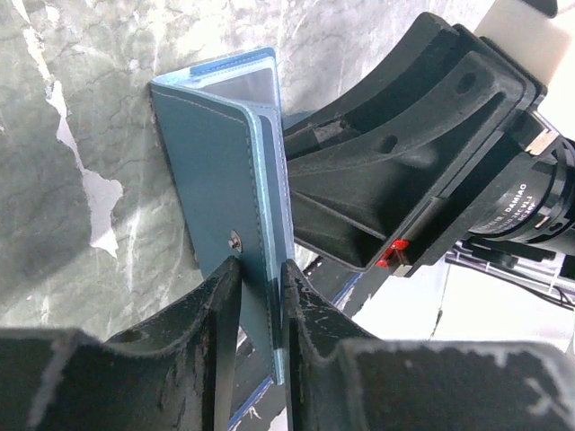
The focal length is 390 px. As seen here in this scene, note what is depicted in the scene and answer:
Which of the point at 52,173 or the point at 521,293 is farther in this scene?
the point at 521,293

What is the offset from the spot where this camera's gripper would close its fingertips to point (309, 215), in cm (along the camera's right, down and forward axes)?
(2.0, -1.9, 2.6)

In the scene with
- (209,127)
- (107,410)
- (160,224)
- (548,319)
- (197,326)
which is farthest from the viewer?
(548,319)

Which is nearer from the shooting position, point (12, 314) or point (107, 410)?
point (107, 410)

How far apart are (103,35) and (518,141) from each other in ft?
0.487

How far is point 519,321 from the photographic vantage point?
96.6cm

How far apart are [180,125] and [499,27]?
133mm

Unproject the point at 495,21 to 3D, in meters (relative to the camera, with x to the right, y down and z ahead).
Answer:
(0.085, -0.079, 0.160)

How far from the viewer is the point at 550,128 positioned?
125 mm

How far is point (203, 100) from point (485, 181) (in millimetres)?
108

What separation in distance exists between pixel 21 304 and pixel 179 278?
0.244ft

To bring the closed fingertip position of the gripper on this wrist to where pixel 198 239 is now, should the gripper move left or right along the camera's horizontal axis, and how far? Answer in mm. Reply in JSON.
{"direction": "left", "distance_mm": 32}

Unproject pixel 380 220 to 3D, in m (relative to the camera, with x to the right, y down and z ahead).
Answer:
(0.041, 0.002, 0.172)

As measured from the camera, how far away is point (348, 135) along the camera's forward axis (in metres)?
0.176

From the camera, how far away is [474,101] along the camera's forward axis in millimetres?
128

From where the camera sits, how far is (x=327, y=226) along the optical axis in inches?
7.09

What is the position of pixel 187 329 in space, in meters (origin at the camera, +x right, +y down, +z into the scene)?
(-0.021, 0.024, 0.080)

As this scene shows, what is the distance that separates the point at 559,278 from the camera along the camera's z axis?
696mm

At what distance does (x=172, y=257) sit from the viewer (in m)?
0.191

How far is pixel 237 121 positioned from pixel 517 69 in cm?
10.5

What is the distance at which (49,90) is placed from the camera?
4.94 inches

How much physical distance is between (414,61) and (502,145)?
0.050 metres

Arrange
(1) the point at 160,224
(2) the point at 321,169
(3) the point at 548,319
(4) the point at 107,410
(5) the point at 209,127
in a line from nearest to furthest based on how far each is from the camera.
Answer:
(4) the point at 107,410 → (5) the point at 209,127 → (2) the point at 321,169 → (1) the point at 160,224 → (3) the point at 548,319

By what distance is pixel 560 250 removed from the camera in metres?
0.206

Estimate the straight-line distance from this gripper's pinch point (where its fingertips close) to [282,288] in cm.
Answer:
2.6

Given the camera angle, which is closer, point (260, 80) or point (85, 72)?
point (85, 72)

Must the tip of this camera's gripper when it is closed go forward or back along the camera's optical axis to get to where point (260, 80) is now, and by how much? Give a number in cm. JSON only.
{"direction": "forward", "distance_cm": 4.1}
